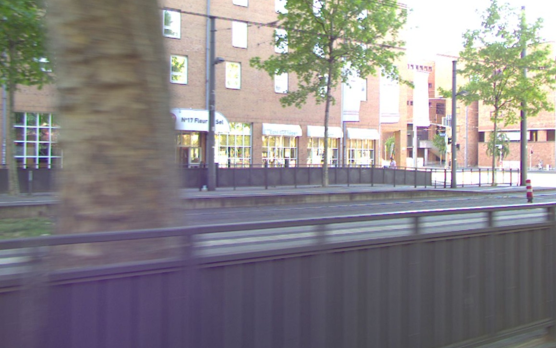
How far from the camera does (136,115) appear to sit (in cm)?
285

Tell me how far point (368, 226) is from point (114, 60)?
5.97 m

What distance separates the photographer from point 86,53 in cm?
274

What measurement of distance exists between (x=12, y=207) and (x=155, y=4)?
34.4ft

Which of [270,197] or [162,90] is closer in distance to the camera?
[162,90]

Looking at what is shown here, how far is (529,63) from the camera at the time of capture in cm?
2345

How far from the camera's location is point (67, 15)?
2702mm

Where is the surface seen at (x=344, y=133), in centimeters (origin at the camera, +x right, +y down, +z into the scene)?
(527, -311, 3725)

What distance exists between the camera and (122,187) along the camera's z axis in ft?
9.16

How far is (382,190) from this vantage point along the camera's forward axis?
59.3ft

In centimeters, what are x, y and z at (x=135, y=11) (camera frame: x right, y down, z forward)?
(-88, -96, 287)

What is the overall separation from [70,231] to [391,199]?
1076 cm

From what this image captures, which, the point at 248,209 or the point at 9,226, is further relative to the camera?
the point at 248,209

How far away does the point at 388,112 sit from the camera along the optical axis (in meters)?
33.2

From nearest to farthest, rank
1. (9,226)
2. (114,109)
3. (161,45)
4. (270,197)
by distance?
(114,109)
(161,45)
(9,226)
(270,197)

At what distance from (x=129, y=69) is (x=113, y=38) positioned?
0.64 ft

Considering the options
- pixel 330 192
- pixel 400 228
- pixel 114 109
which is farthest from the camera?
pixel 330 192

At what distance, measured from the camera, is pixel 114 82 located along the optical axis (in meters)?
2.79

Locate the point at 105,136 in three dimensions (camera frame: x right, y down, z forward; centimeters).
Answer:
(-102, -21, 278)

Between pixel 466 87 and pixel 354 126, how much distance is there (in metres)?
11.8

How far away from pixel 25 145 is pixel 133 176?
3210 centimetres

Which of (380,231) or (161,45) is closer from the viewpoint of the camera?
(161,45)

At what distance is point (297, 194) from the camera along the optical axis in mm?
16058
